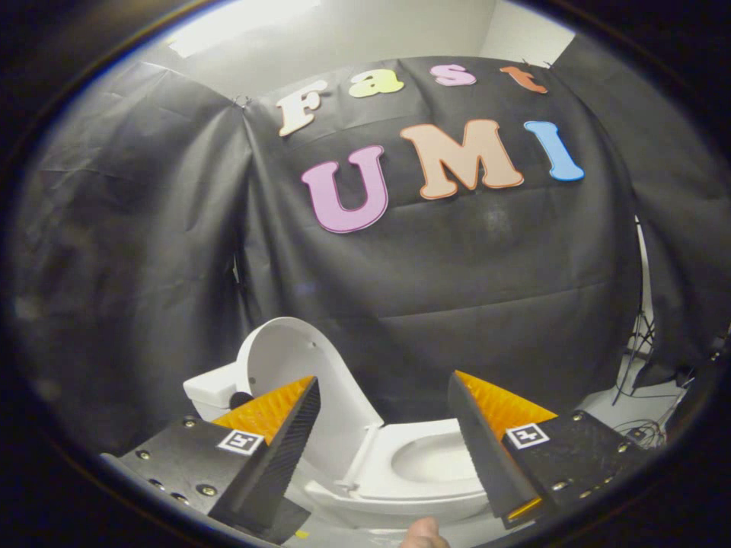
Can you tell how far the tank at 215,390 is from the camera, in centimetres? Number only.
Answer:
27.7
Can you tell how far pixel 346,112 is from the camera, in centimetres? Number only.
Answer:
79.6
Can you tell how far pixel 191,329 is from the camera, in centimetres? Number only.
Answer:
57.1
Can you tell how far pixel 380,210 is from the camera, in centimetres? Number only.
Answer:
78.3
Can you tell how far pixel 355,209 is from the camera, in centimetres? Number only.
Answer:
81.3
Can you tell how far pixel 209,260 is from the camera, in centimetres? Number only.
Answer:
66.5
